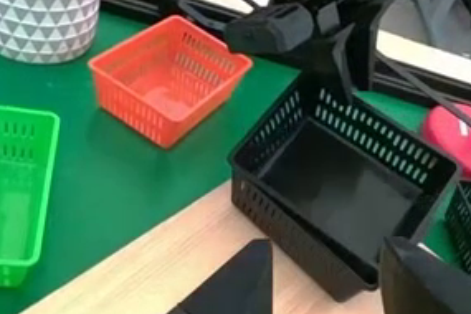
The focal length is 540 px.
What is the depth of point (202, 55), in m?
0.623
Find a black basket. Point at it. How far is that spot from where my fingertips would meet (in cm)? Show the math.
Where the fingertips would meet: at (326, 257), depth ≈ 10.9 cm
Black basket: at (342, 182), depth ≈ 47.9 cm
Ahead = object depth - fingertip depth = 47.9 - 10.9 = 37.0 cm
Right of the fingertips ≈ 5.1 cm
Down from the fingertips ≈ -0.4 cm
Distance = √(ahead² + right² + down²) = √(37.0² + 5.1² + (-0.4)²) = 37.4 cm
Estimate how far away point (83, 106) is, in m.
0.548
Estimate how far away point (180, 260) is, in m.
0.415
